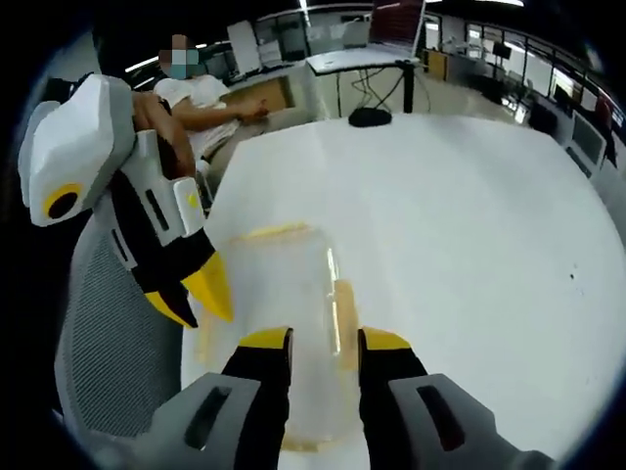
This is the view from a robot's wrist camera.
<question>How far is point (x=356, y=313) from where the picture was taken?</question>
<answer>19.2cm</answer>
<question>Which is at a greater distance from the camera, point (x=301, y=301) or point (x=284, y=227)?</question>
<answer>Point (x=284, y=227)</answer>
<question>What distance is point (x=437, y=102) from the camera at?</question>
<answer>207.5cm</answer>
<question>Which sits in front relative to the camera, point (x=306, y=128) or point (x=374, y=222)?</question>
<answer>Point (x=374, y=222)</answer>
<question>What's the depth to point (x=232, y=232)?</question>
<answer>28.3cm</answer>
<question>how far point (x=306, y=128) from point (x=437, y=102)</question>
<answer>283.0cm</answer>
